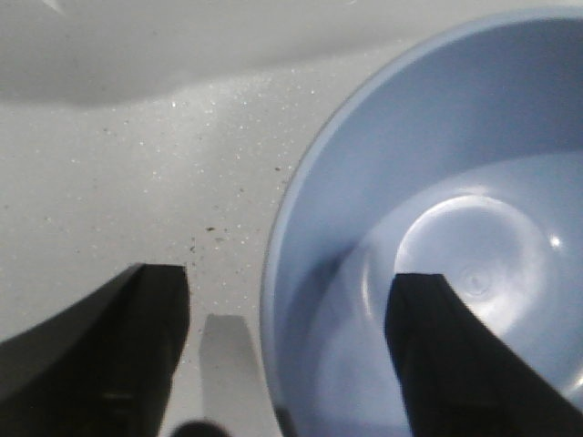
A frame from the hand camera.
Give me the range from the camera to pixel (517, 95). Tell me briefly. Looking through the camera, pixel (517, 95) is about 5 inches away.
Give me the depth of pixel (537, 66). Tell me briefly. The camera sees pixel (537, 66) at a depth of 5 inches.
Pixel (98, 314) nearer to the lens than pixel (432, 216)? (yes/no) Yes
